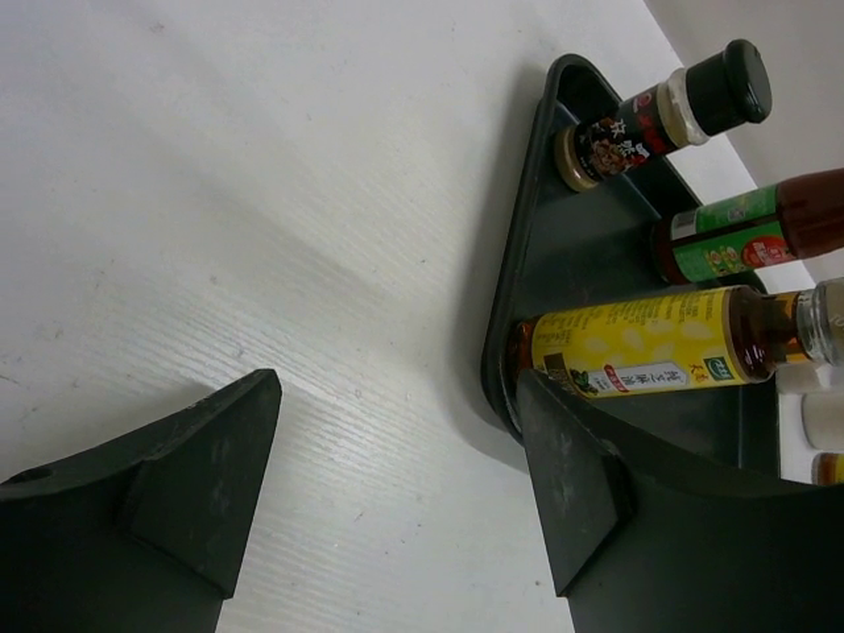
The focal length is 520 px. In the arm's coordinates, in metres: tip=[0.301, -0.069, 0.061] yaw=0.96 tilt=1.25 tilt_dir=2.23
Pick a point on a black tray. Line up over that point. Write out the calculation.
Black tray: at (575, 251)
Where the gripper would land: (310, 396)
Gap right in the image ≈ 0.173 m
Gap up in the image ≈ 0.099 m
Image right, in the arm's axes = (cos(yaw), sin(yaw)) = (cos(0.96), sin(0.96)) = (0.574, 0.819)
Image up, in the arm's axes = (-sin(yaw), cos(yaw)) = (-0.819, 0.574)
Move = gap right · image right + gap up · image up = 0.173 · (0.574, 0.819) + 0.099 · (-0.819, 0.574) = (0.018, 0.199) m
Target = tip + move = (0.301, -0.069) + (0.018, 0.199) = (0.319, 0.130) m
Distance to move = √(0.018² + 0.199²) = 0.200 m
Lined up before moving (within 0.02 m)? 0.200 ≥ 0.02, so no
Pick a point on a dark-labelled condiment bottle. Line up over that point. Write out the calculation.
Dark-labelled condiment bottle: at (722, 92)
Where the gripper would land: (310, 396)
Gap right in the image ≈ 0.154 m
Gap up in the image ≈ 0.144 m
Image right, in the arm's axes = (cos(yaw), sin(yaw)) = (cos(0.96), sin(0.96)) = (0.574, 0.819)
Image up, in the arm's axes = (-sin(yaw), cos(yaw)) = (-0.819, 0.574)
Move = gap right · image right + gap up · image up = 0.154 · (0.574, 0.819) + 0.144 · (-0.819, 0.574) = (-0.030, 0.209) m
Target = tip + move = (0.301, -0.069) + (-0.030, 0.209) = (0.271, 0.140) m
Distance to move = √((-0.030)² + 0.209²) = 0.211 m
Lined up before moving (within 0.02 m)? 0.211 ≥ 0.02, so no
